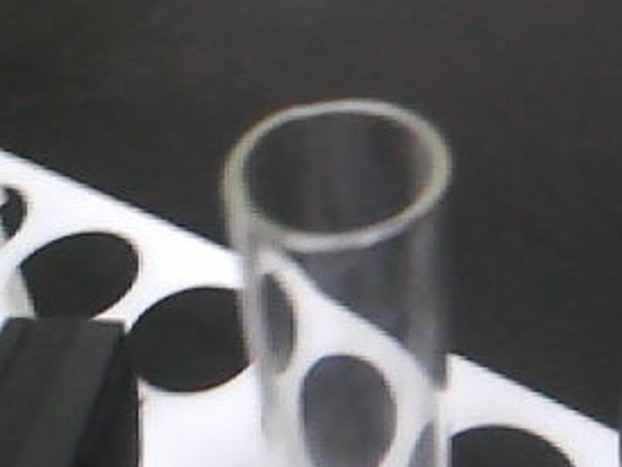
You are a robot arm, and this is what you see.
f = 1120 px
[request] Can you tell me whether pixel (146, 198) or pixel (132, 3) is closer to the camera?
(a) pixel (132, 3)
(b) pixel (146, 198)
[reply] b
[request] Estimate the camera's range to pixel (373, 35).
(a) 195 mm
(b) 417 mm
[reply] b
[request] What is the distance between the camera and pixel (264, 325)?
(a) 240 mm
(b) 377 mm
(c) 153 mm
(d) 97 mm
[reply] d
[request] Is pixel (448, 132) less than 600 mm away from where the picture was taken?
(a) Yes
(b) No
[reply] a
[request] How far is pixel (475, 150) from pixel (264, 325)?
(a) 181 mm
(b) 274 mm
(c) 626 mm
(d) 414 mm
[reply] b
